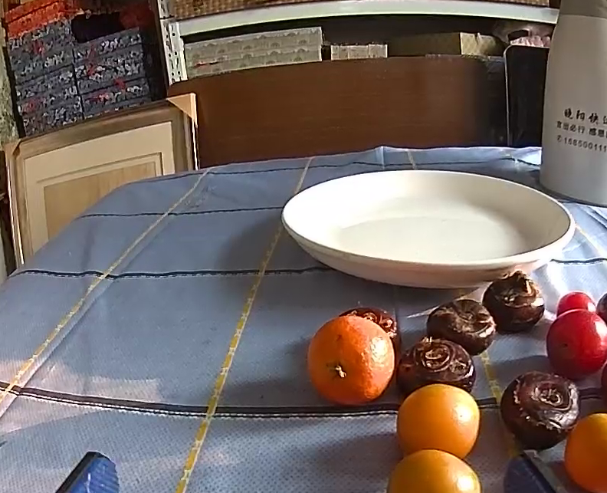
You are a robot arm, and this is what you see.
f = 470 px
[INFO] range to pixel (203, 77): 51.0 inches
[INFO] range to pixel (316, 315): 12.9 inches
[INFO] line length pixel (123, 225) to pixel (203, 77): 34.7 inches
